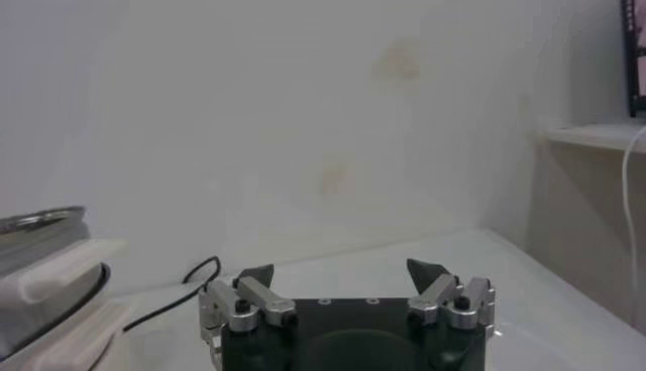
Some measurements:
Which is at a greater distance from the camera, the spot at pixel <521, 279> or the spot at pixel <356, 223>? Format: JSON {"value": "spot at pixel <356, 223>"}
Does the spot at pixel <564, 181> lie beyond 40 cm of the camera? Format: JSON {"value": true}
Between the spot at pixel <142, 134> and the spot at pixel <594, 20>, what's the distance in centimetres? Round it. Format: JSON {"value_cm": 78}
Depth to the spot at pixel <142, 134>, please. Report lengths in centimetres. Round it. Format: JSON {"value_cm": 58}
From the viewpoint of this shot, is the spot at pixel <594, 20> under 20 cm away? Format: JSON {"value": false}
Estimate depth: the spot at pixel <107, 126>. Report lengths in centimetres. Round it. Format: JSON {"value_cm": 57}
